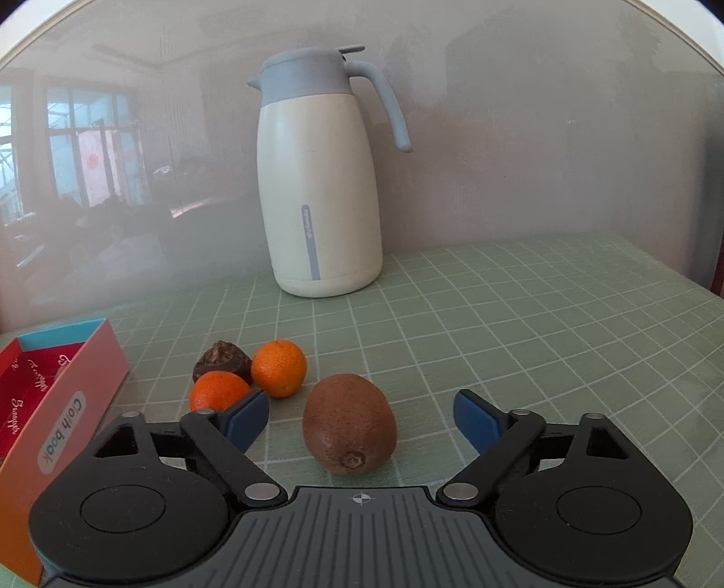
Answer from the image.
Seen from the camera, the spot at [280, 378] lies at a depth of 0.209 meters.
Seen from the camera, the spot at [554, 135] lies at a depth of 0.416 meters.
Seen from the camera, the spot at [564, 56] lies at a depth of 0.352 meters.
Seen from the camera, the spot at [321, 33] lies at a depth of 0.321 meters.
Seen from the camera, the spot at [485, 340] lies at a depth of 0.261 meters.
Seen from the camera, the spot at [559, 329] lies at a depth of 0.260 meters.
